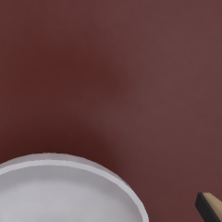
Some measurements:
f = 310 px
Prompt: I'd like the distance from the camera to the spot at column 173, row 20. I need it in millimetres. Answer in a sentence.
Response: The camera depth at the spot at column 173, row 20 is 154 mm.

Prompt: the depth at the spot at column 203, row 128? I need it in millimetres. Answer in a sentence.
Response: The camera depth at the spot at column 203, row 128 is 183 mm.

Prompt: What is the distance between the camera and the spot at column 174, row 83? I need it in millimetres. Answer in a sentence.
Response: From the viewpoint of this photo, the spot at column 174, row 83 is 168 mm away.

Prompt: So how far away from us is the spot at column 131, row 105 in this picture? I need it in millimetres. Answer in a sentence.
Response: Relative to the camera, the spot at column 131, row 105 sits at a depth of 169 mm.

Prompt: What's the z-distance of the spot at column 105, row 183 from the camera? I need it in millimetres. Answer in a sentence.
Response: The z-distance from the camera to the spot at column 105, row 183 is 176 mm.

